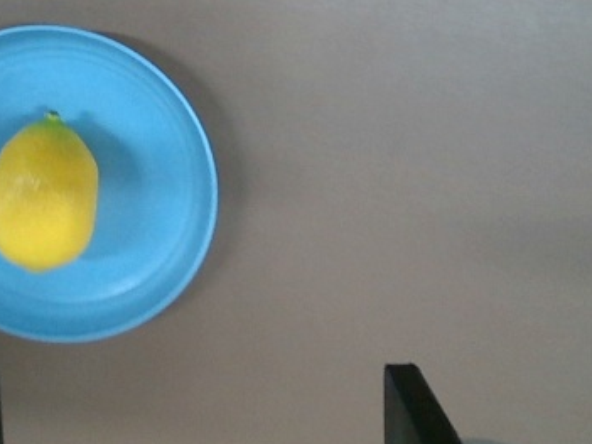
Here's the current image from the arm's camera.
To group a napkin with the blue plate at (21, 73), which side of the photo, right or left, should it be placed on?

left

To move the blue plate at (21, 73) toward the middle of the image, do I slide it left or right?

right

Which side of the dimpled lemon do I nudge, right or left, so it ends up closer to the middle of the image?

left

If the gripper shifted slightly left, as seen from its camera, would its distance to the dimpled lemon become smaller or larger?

smaller

